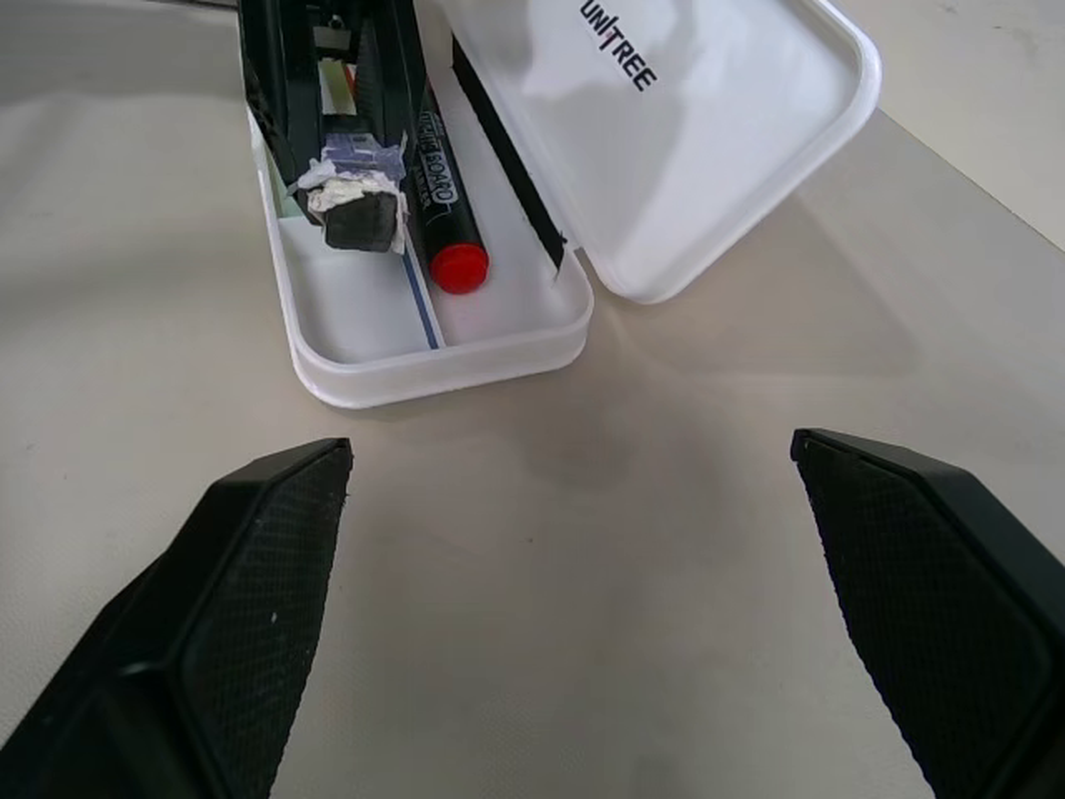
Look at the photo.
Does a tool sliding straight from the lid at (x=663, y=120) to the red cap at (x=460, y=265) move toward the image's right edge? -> no
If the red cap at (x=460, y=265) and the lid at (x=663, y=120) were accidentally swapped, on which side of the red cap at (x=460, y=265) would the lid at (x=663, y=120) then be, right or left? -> left
